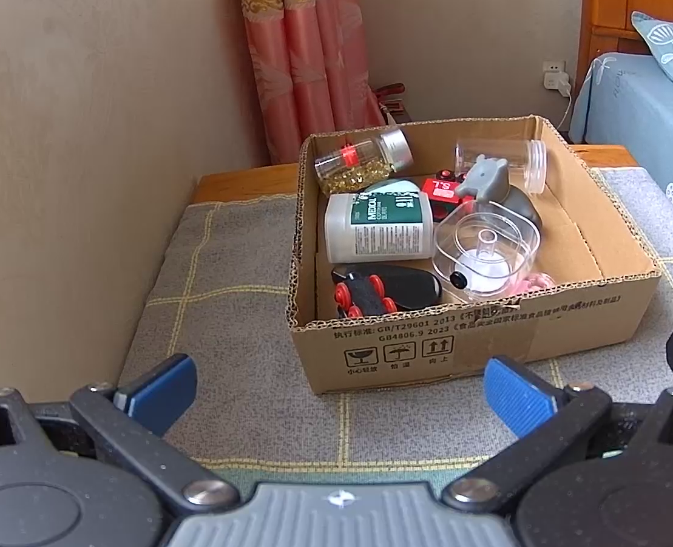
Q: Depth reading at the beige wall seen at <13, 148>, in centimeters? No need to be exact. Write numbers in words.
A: Twenty-three centimetres.
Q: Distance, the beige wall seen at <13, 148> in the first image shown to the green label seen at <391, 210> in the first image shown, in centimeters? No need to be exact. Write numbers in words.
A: Twenty-eight centimetres.
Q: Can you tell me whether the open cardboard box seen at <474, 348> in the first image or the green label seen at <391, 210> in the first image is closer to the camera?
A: The open cardboard box.
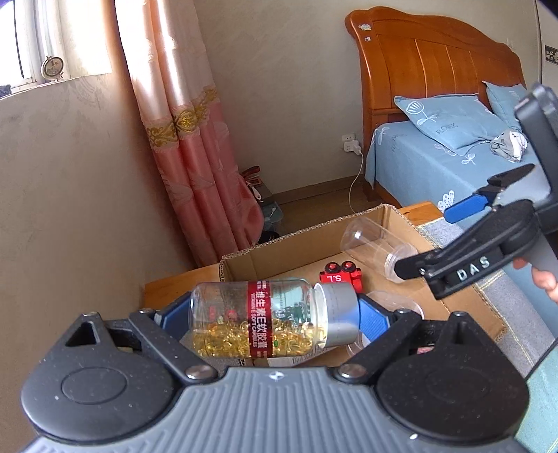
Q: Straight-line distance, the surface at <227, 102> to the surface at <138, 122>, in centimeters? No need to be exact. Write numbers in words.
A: Sixty-seven centimetres.
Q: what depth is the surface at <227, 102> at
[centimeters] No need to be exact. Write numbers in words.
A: One hundred ten centimetres.
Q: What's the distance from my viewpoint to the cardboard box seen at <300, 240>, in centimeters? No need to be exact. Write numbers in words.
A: Thirty-four centimetres.
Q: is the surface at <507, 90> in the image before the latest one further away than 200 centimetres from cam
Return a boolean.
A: False
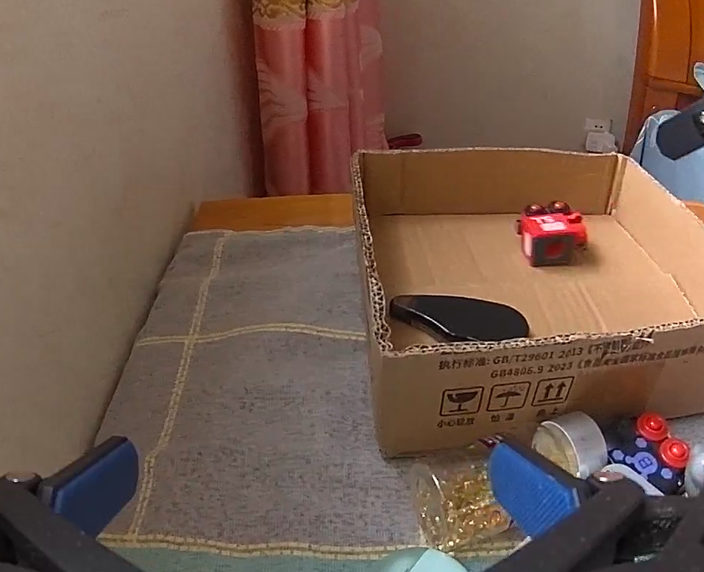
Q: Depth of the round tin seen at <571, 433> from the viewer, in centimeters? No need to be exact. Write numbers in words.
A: Twenty-four centimetres.
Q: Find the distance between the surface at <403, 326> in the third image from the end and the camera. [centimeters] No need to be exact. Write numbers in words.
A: Twenty-six centimetres.
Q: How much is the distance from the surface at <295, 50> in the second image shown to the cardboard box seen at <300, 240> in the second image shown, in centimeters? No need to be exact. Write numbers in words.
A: One hundred eleven centimetres.
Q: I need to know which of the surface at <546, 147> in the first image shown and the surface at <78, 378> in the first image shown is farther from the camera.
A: The surface at <546, 147> in the first image shown.
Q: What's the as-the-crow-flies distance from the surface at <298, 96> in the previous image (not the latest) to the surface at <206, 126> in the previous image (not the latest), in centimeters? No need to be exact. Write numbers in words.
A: Seventy-three centimetres.
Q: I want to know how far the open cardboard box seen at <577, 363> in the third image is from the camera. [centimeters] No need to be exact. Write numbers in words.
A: Twenty-five centimetres.
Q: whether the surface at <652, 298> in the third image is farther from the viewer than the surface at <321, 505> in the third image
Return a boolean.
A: True
